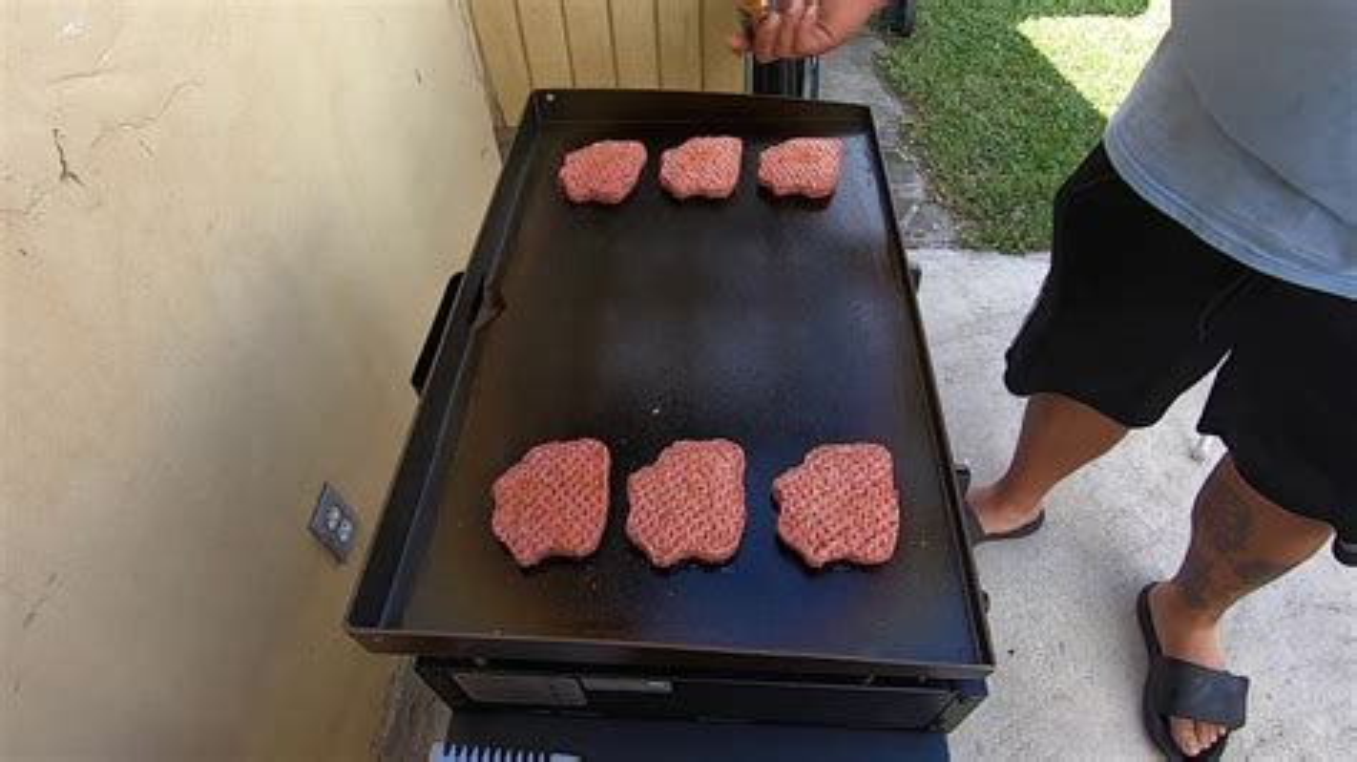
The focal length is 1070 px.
Question: distance from camera to the griddle? Measure in inches.
Answer: 45.4 in

Question: Which is farther from the spot the photo was taken from, the griddle handle seen at 436,333 or the raw burger patty seen at 553,502?
Answer: the griddle handle

Question: The ground beef patty seen at 840,505 — depth? Measure in inches.
Answer: 39.4 in

Question: In this picture, how far from the camera is pixel 236,413? Measure in inches.
Answer: 45.0 in

